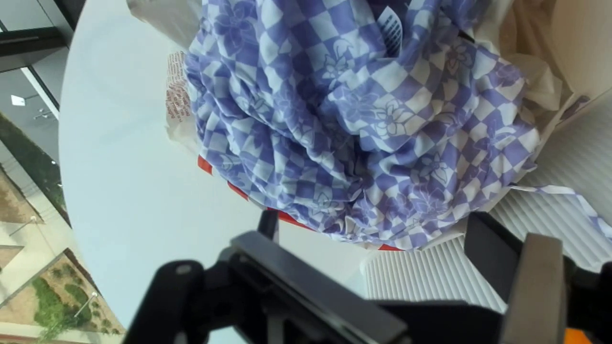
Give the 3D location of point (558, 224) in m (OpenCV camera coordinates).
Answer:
(0.196, 0.039, 0.275)

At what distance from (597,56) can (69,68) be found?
0.523 meters

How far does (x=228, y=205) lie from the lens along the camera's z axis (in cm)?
43.7

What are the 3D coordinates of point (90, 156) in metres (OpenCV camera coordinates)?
(-0.267, -0.022, 0.432)

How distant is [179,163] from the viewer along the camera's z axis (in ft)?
1.371

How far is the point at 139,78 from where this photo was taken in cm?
37.5

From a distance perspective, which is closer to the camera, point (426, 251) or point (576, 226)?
point (576, 226)

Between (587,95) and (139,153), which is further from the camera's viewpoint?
(139,153)

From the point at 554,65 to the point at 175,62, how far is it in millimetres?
352

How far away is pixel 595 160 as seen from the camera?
0.286 metres

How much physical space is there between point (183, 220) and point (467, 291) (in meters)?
0.340

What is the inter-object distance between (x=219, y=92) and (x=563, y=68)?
0.306m

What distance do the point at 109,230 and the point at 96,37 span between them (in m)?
0.258

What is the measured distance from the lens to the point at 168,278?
0.319 feet

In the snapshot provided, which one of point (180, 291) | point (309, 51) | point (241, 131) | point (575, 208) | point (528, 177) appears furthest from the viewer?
point (528, 177)

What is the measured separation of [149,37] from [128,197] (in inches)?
8.20

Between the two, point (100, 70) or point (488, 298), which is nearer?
point (488, 298)

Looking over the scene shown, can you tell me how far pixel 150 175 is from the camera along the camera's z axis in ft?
1.415

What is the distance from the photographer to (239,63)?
0.202m

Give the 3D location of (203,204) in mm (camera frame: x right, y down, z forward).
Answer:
(-131, 38, 441)

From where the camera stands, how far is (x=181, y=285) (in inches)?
3.69

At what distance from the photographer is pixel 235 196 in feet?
1.407

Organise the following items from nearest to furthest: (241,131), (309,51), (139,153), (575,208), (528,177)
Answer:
1. (309,51)
2. (241,131)
3. (575,208)
4. (528,177)
5. (139,153)
